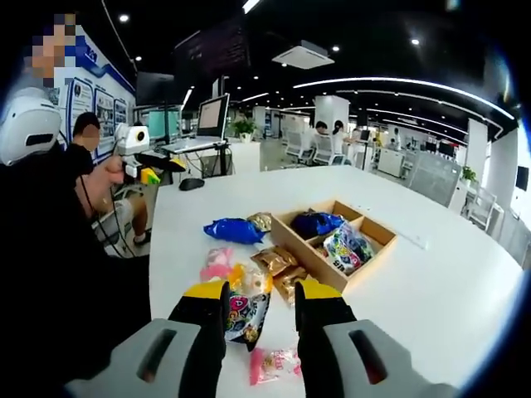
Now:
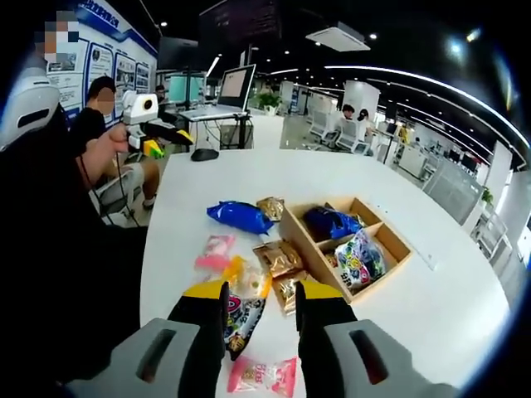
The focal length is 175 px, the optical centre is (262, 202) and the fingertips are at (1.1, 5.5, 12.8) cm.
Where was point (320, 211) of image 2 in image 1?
[305, 214]
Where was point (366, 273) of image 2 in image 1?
[356, 258]
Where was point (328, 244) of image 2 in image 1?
[316, 239]
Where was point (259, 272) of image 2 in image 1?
[259, 273]
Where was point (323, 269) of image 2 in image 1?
[316, 262]
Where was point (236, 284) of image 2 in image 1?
[240, 287]
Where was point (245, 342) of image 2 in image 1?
[258, 332]
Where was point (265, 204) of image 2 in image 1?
[255, 219]
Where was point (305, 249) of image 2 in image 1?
[298, 250]
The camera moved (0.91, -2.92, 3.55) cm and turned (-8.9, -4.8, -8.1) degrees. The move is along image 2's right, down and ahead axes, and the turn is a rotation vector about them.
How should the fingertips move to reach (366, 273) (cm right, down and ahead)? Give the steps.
Match in image 1: (356, 258)
Lens distortion: too large to triangulate
Depth by eye ≈ 21.0 cm
Right of the camera ≈ 15.4 cm
Down from the camera ≈ 10.5 cm
Offset = (right, down, depth) - fingertips = (15.4, 10.5, 21.0) - (1.1, 5.5, 12.8) = (14.3, 5.0, 8.2) cm
Would the fingertips close on that exact spot? no
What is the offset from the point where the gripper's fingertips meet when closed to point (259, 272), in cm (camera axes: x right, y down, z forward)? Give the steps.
Match in image 1: (259, 273)
Lens distortion: small
With the camera's turn undone = (259, 273) rotated by (8.9, 4.8, 8.1) degrees = (266, 243)
Disparity in y = 243 - 272 = -29 px
Pixels from centre = 243 - 202 = 41 px
Depth = (focal length * move down - pixels from centre * move ahead) / disparity = (175 * (-2.92) - 41 * 3.55) / (-29) = (-511 - 145.55) / (-29) = -656.55 / (-29) = 22.6 cm
Right of the camera ≈ -0.4 cm
Down from the camera ≈ 9.7 cm
Offset = (right, down, depth) - fingertips = (-0.4, 9.7, 22.6) - (1.1, 5.5, 12.8) = (-1.5, 4.2, 9.8) cm
Would the fingertips close on that exact spot? no
